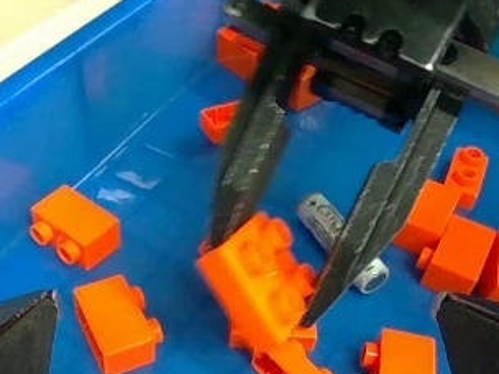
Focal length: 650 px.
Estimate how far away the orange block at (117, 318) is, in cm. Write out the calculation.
Real span ≈ 3.3 cm
Edges: (103, 279), (135, 367)
Apparent span = √((135 − 103)² + (367 − 279)²) = 94 px
Depth = focal length × real span ÷ apparent span = 650 × 3.3 ÷ 94 = 22.8 cm
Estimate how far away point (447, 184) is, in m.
0.28
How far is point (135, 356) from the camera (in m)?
0.22
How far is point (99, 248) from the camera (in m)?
0.25
